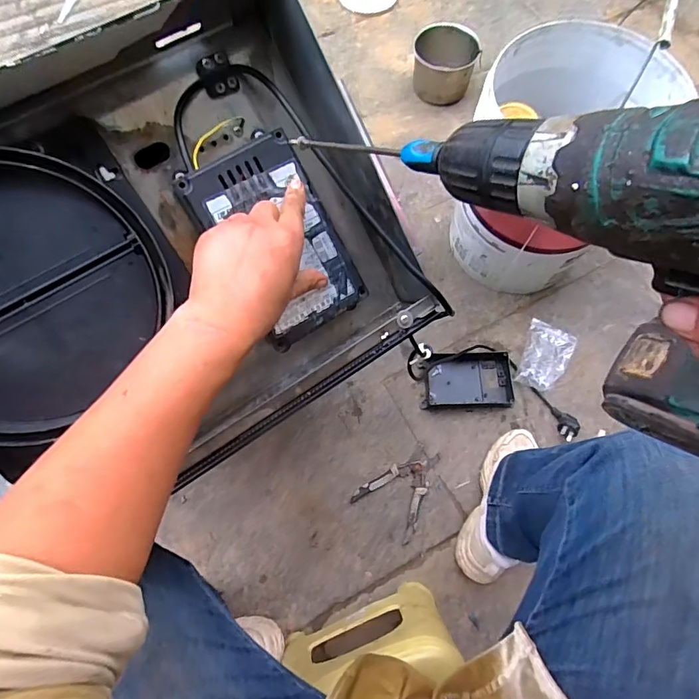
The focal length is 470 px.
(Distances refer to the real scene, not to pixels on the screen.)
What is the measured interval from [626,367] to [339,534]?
24.37 inches

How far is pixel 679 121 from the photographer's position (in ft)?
0.510

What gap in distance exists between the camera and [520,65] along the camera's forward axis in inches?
31.55

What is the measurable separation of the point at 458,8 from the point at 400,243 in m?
1.322

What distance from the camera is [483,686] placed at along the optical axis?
0.429 m

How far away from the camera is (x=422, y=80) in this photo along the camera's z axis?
117.7 centimetres

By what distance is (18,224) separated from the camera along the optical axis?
0.331m

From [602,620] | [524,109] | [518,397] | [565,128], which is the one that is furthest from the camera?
[518,397]

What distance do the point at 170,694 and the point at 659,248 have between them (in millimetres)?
429

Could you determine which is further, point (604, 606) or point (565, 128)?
point (604, 606)

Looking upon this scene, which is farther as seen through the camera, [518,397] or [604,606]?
[518,397]

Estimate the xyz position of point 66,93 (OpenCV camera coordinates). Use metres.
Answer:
(-0.227, -0.205, 0.375)

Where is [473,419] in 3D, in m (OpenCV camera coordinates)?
(0.234, 0.132, 0.886)

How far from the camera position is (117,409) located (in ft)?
0.883

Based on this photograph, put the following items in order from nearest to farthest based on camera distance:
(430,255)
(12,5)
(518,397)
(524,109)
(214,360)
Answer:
(214,360)
(524,109)
(518,397)
(430,255)
(12,5)

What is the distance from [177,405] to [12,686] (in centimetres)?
14.1

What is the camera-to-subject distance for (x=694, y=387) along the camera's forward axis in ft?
0.850

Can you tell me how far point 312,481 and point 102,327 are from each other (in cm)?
55.8

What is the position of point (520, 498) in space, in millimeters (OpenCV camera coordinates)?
(217, 188, 595)

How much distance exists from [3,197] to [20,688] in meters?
0.305

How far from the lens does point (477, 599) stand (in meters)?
0.778

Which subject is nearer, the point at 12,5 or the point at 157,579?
the point at 157,579

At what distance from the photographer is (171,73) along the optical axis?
1.311ft
